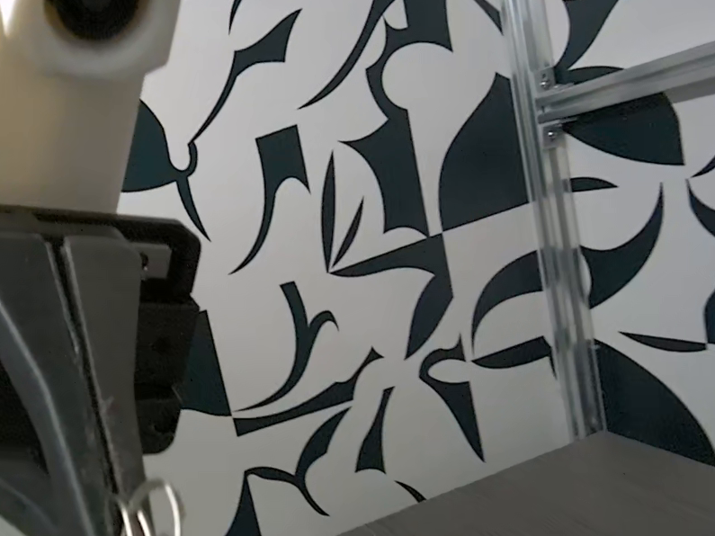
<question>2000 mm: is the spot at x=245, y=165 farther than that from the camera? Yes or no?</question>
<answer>no</answer>
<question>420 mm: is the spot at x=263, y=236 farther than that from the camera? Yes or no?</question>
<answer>yes</answer>
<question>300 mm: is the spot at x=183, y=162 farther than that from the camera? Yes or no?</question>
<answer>yes</answer>
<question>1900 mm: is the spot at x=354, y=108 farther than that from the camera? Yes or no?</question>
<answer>no</answer>
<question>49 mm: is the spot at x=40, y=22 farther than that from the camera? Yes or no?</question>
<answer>yes</answer>
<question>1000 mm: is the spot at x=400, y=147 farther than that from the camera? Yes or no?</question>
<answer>no</answer>
